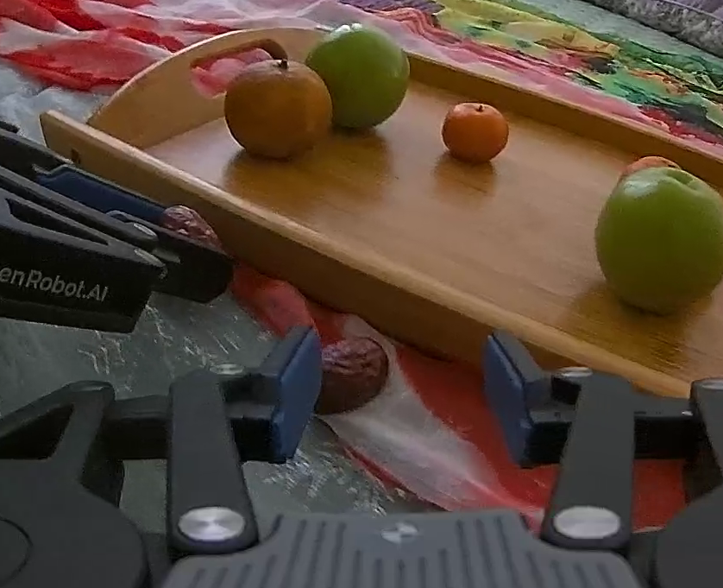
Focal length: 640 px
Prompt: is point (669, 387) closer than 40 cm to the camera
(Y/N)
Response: Y.

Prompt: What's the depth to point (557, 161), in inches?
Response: 13.7 in.

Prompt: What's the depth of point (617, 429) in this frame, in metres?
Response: 0.078 m.

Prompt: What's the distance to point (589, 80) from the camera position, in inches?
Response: 20.7 in.

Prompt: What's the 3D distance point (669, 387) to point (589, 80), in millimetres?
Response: 426 mm.

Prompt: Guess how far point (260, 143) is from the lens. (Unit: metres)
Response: 0.288 m.

